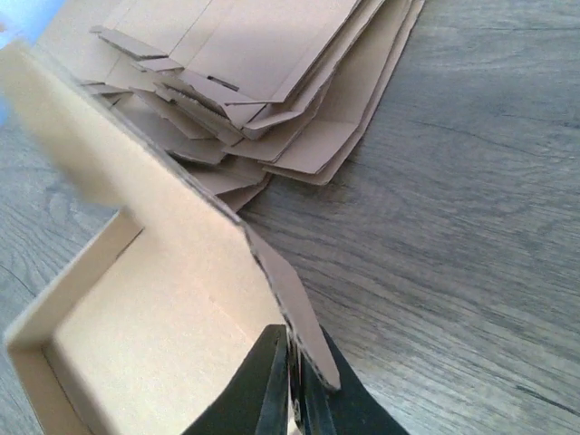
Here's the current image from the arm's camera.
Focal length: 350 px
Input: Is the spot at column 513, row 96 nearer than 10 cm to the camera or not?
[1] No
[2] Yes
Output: 1
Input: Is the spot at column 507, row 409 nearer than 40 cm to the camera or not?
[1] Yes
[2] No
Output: 1
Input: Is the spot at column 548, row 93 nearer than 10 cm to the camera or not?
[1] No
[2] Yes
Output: 1
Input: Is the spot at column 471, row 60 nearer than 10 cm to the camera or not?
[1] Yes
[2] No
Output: 2
